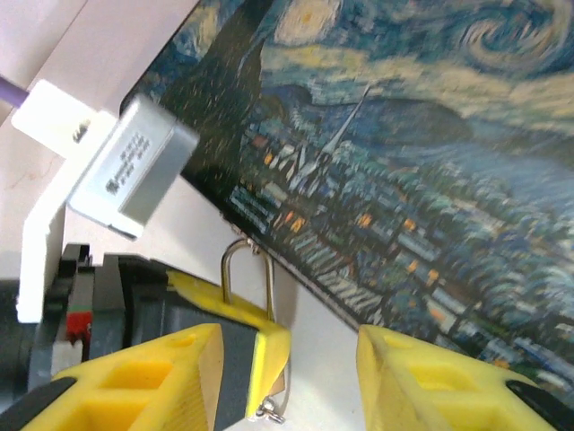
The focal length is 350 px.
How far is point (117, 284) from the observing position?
11.5 centimetres

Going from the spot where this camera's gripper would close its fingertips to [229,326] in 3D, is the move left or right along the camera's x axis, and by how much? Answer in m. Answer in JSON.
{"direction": "left", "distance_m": 0.021}

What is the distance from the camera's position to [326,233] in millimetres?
112

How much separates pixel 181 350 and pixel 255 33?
14.6 cm

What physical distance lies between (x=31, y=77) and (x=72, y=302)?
0.59 metres

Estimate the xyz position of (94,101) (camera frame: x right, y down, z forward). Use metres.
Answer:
(-0.221, -0.133, 0.406)

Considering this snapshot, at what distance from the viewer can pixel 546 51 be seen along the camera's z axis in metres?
0.10

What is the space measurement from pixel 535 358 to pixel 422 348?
0.03m

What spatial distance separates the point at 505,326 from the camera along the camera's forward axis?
81mm

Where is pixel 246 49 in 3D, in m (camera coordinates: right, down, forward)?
(-0.018, -0.077, 0.164)

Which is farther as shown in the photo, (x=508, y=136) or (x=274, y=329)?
(x=274, y=329)

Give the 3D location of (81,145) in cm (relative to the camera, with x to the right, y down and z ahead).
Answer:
(-6.1, -2.1, 10.4)

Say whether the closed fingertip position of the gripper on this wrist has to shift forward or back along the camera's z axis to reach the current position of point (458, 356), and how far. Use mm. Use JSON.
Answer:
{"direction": "back", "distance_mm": 21}

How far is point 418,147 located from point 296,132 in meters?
0.04

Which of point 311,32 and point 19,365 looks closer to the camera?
point 19,365

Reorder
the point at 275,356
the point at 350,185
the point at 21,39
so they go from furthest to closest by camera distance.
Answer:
1. the point at 21,39
2. the point at 275,356
3. the point at 350,185

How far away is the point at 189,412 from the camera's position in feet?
0.22

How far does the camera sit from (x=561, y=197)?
0.278 ft

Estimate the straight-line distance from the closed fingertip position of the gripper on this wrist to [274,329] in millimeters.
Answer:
51

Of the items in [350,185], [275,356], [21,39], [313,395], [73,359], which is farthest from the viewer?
[21,39]

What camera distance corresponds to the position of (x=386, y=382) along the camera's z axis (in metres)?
0.07

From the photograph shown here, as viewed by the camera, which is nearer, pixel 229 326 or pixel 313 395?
pixel 229 326

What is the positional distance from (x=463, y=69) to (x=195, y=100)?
11.6 cm

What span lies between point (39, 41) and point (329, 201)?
64.6cm

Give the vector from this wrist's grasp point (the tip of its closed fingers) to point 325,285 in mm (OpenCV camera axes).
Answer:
(11, -13, 12)

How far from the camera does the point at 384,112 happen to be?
11.7cm

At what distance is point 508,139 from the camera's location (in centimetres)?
9.5
